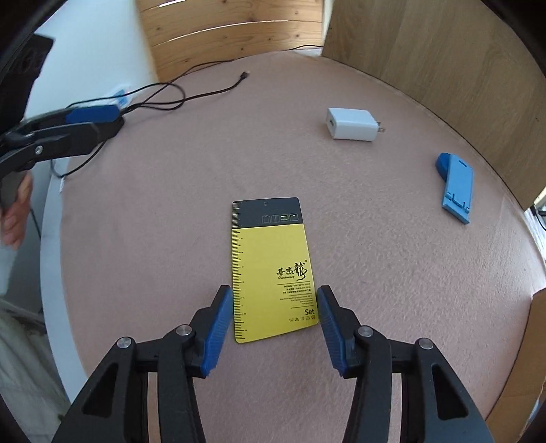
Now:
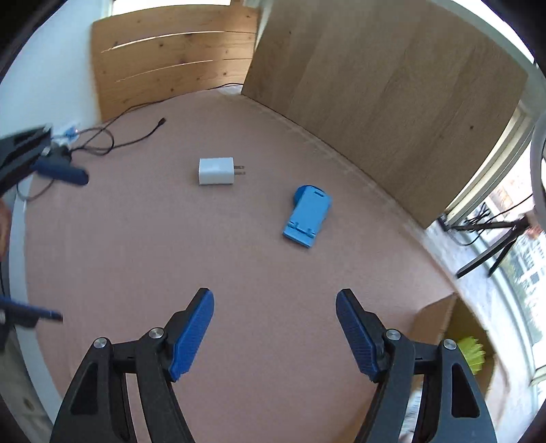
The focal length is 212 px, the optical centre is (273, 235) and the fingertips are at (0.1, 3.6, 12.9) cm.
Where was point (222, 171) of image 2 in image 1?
[362, 124]
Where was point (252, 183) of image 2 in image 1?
[391, 143]
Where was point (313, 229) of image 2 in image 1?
[467, 203]
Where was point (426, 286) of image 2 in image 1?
[534, 270]
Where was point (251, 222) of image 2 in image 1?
[408, 190]
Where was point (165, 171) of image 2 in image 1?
[272, 124]
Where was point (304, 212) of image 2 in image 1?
[456, 182]
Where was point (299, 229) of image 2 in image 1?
[456, 201]
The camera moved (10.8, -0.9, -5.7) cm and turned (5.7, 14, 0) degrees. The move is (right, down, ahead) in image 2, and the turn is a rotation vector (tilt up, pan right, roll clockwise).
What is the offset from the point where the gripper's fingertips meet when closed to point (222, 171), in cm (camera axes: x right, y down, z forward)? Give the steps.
Match in image 1: (362, 124)
Lens distortion: too large to triangulate
Depth: about 26.0 cm
Right of the camera: about -6.7 cm
Down from the camera: about -8.4 cm
From the fingertips = (right, down, depth) - fingertips = (-6.7, -8.4, 26.0) - (0.1, 3.6, 12.9) = (-6.8, -12.0, 13.1) cm
Would the fingertips close on that exact spot? no
